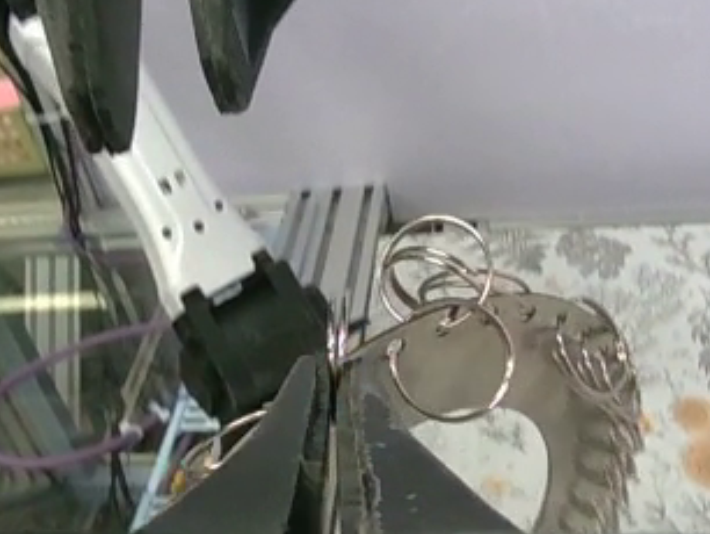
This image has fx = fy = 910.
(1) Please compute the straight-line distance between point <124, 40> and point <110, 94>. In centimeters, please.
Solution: ~2.1cm
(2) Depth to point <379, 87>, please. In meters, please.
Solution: Around 0.785m.
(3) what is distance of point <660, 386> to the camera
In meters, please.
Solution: Maybe 0.616m.
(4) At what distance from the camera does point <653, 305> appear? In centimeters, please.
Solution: Depth: 67.7cm.
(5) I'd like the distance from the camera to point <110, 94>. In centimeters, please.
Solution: It's roughly 15.2cm from the lens.
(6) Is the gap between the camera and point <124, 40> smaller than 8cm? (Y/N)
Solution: N
